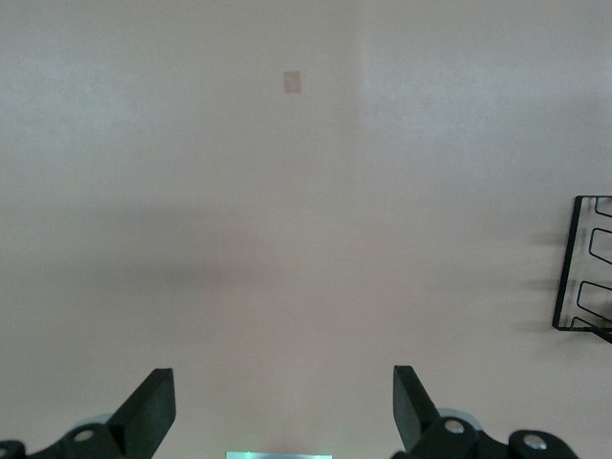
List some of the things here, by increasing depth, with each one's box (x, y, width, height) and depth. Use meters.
beige square sticker: [284, 71, 17, 22], 0.533 m
black metal wire rack: [553, 195, 59, 148], 0.609 m

